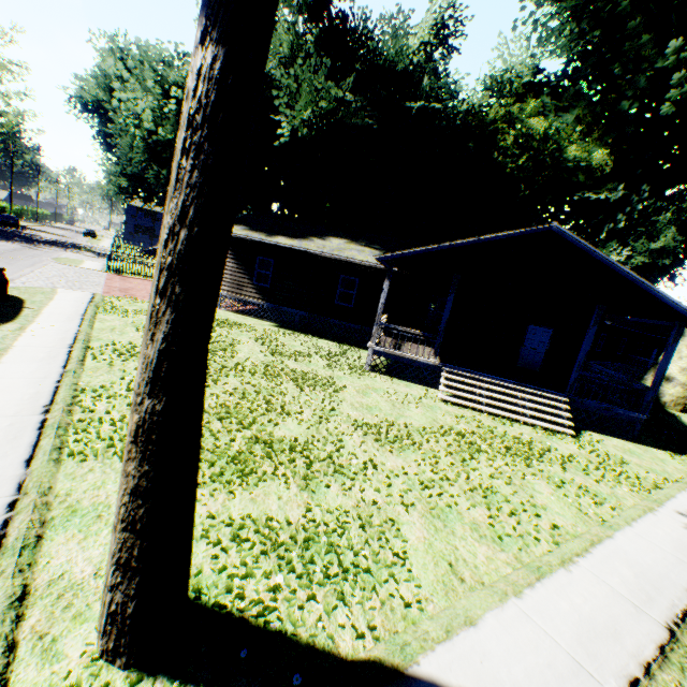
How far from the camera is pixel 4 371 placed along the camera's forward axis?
7.17 metres

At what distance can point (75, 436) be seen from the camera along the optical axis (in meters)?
5.75

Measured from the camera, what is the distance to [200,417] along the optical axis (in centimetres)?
277

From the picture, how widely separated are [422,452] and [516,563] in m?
2.98

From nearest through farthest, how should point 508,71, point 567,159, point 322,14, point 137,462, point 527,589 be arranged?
point 137,462, point 527,589, point 322,14, point 567,159, point 508,71

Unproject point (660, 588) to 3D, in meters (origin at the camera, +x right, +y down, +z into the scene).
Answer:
(4.71, 3.64, 5.10)

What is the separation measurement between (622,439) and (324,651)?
1378cm

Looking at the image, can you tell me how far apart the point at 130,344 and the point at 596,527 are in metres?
12.7

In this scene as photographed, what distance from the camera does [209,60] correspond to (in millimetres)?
2070

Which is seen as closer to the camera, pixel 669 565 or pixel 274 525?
pixel 274 525

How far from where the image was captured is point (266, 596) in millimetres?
3762

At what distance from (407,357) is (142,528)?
11862 millimetres

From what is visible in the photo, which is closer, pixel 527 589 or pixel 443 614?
pixel 443 614

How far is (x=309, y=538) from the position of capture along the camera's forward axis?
4637mm

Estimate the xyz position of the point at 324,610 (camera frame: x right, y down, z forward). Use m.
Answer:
(-0.20, 2.90, 3.73)

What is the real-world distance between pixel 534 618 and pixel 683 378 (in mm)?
24328

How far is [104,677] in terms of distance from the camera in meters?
2.79

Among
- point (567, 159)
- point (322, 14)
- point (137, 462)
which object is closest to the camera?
point (137, 462)

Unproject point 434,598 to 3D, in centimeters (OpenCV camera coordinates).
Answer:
(111, 312, 420)

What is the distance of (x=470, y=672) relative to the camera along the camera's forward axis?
11.0 ft

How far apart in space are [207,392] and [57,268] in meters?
20.5

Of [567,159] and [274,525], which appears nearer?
[274,525]

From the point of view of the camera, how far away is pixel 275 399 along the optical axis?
29.6 feet
